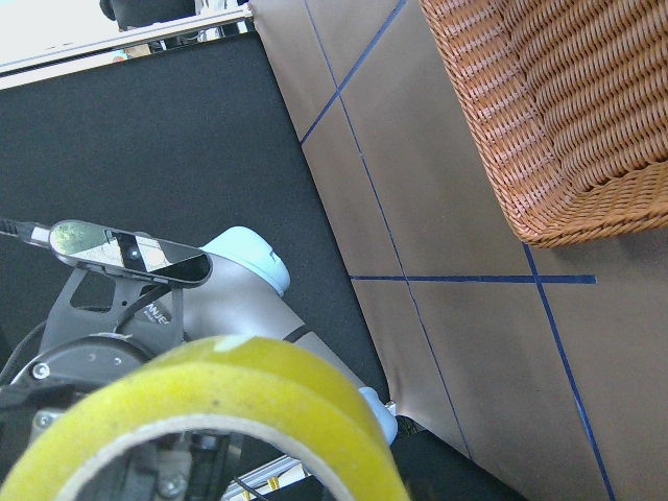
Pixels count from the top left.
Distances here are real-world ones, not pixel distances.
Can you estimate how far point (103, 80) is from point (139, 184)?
~27.9 cm
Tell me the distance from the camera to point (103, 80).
~124.4 cm
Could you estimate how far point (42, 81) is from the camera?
~121.0 cm
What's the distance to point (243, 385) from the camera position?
~10.8 cm
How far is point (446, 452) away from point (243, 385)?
~107.6 cm
